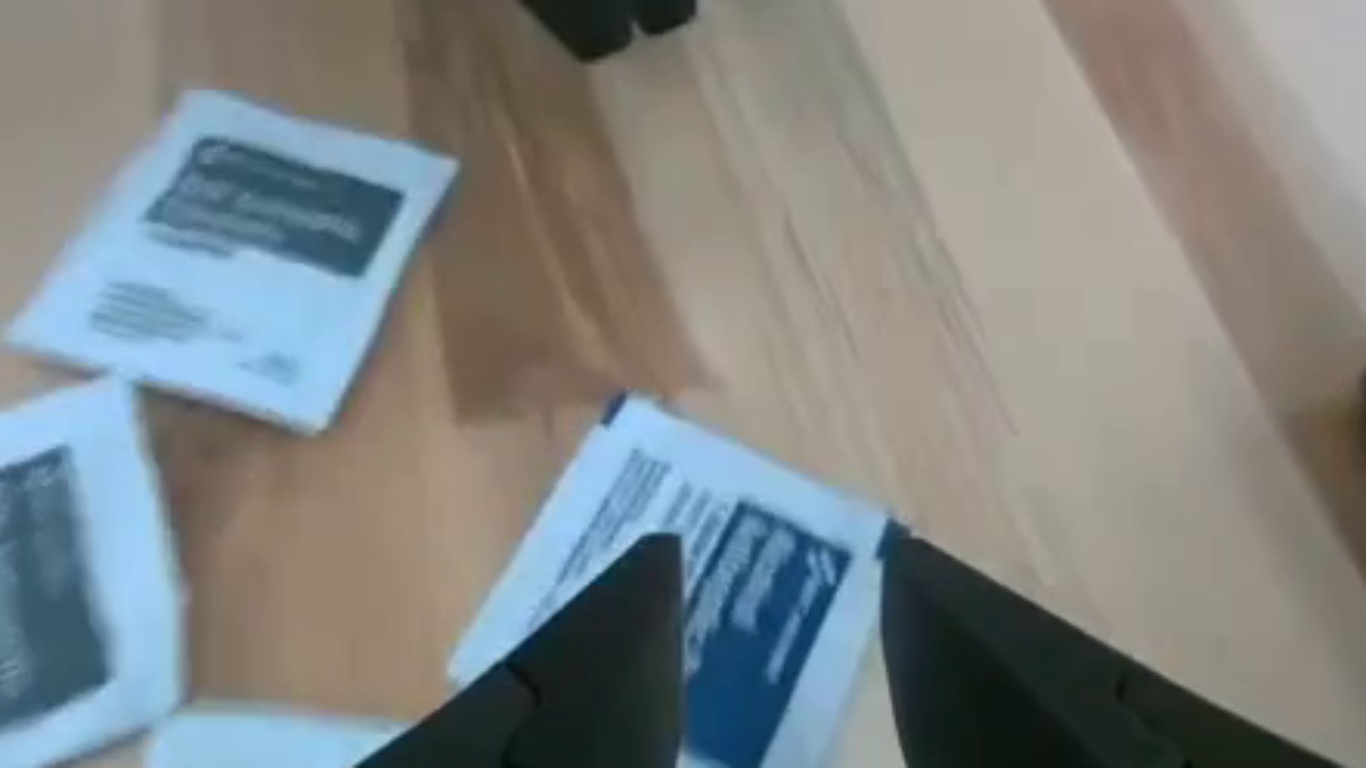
- To get the white alcohol wipe packet at <215, 292> to the horizontal middle of the wrist-camera image, which way does it need to be moved sideways?
= right
- Does the white alcohol wipe packet at <215, 292> measure less than 8cm in width? (yes/no)
= Yes.
